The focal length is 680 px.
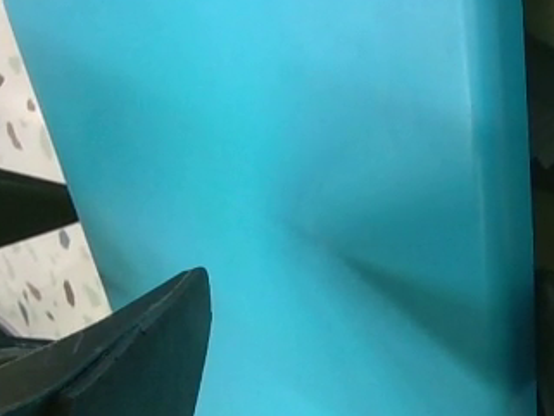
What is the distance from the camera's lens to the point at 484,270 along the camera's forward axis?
0.122 metres

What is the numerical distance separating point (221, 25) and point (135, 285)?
118mm

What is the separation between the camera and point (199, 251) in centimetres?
20.2

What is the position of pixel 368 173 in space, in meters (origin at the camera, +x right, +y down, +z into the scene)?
(0.019, -0.007, 0.137)

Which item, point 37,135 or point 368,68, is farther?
point 37,135

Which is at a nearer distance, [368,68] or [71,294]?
[368,68]

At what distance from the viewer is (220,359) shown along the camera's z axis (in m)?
0.217

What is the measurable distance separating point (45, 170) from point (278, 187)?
0.310m

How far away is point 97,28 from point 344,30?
3.79 inches

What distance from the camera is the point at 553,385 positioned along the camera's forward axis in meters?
0.122

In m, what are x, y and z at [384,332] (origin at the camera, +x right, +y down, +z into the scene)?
(0.024, 0.028, 0.150)

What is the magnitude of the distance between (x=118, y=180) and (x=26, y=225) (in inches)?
2.98

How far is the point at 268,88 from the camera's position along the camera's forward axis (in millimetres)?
152

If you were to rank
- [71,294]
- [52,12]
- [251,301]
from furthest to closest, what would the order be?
1. [71,294]
2. [52,12]
3. [251,301]

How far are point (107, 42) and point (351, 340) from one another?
10.8cm

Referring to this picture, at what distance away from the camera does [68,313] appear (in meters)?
0.492

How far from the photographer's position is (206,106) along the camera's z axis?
0.173 meters

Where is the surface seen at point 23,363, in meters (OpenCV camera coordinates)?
(-0.035, 0.022, 0.099)

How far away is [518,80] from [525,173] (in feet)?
0.055

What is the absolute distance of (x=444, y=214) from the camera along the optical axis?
0.125 m

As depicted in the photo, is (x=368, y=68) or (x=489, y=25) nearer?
(x=489, y=25)

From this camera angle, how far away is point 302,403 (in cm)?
18.8

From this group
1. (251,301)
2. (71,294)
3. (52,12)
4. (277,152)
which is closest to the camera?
(277,152)
